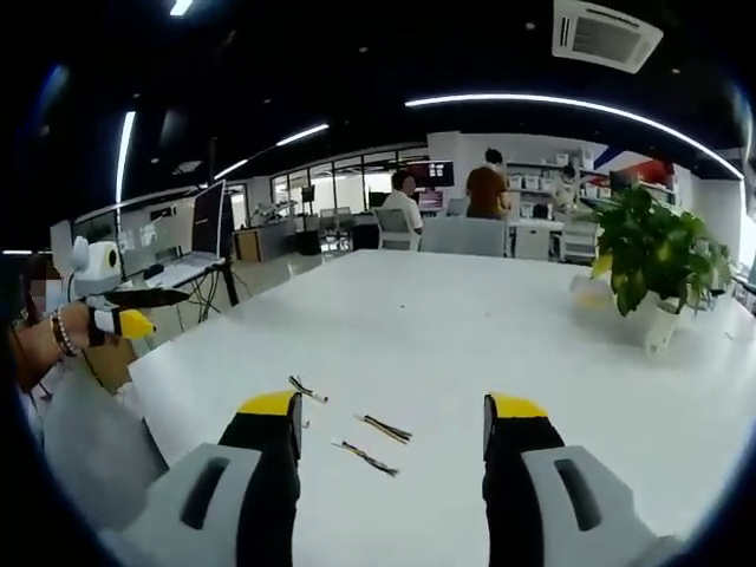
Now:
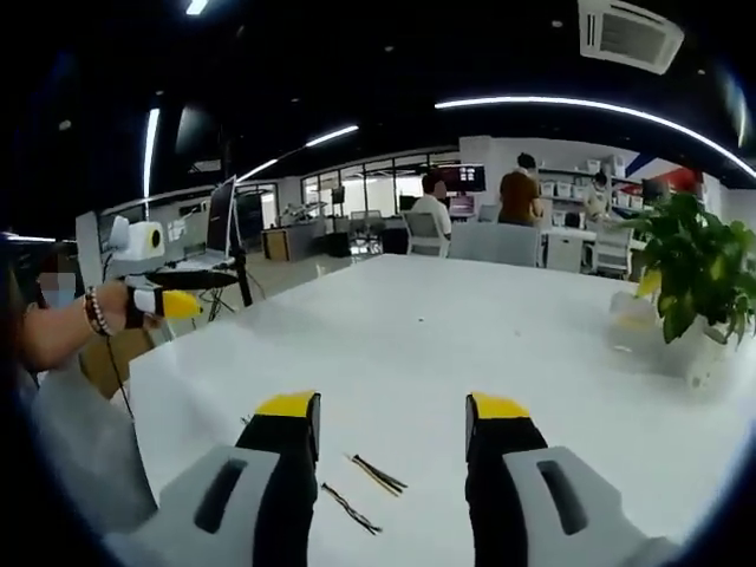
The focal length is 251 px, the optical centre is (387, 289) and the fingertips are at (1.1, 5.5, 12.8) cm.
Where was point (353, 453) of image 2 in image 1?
[363, 414]
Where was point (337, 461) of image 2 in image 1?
[350, 422]
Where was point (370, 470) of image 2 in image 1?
[380, 426]
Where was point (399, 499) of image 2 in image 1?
[407, 445]
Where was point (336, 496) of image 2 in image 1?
[354, 450]
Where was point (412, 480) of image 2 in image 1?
[416, 430]
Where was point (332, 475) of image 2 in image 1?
[348, 433]
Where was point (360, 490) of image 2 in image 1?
[375, 443]
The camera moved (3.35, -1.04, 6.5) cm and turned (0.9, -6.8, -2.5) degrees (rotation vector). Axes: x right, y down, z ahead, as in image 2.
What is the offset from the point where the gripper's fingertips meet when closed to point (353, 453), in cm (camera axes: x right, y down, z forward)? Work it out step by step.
Same point in image 1: (363, 414)
Lens distortion: too large to triangulate
Depth by eye ≈ 23.5 cm
Right of the camera ≈ -3.8 cm
Down from the camera ≈ 18.4 cm
From the fingertips = (right, down, depth) − fingertips = (-3.8, 18.4, 23.5) − (1.1, 5.5, 12.8) = (-4.9, 12.9, 10.7) cm
Between the fingers? no
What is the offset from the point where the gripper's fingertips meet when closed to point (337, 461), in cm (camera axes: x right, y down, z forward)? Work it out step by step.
Same point in image 1: (350, 422)
Lens distortion: too large to triangulate
Depth by eye ≈ 22.4 cm
Right of the camera ≈ -5.5 cm
Down from the camera ≈ 18.9 cm
From the fingertips = (right, down, depth) − fingertips = (-5.5, 18.9, 22.4) − (1.1, 5.5, 12.8) = (-6.6, 13.4, 9.6) cm
Between the fingers? no
